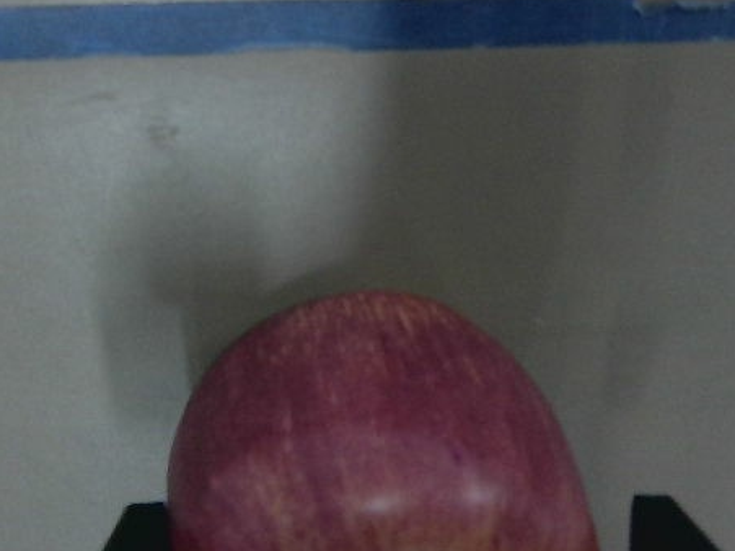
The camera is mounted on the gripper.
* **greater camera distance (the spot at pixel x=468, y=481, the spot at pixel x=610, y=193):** The spot at pixel x=610, y=193.
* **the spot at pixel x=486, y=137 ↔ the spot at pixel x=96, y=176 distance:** 8cm.
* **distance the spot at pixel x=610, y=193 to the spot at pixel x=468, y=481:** 7cm.
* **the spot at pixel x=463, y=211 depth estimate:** 16cm.
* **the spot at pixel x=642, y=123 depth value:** 16cm.
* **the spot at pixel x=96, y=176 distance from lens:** 15cm.
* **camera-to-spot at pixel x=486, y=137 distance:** 16cm.
